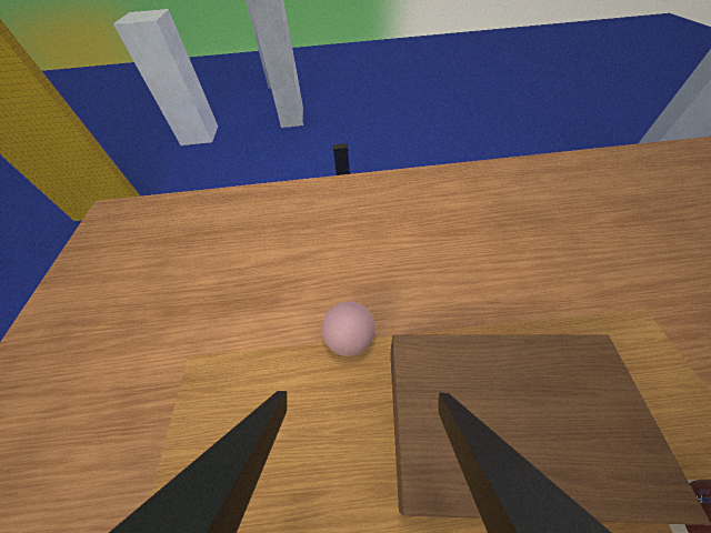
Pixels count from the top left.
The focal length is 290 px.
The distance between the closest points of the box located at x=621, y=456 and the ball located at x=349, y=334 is 0.019 m.
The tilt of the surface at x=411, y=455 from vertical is 90 deg.
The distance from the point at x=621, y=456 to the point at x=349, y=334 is 0.225 m.
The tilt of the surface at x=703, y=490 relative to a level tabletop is 90 deg.
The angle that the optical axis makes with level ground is 52 deg.
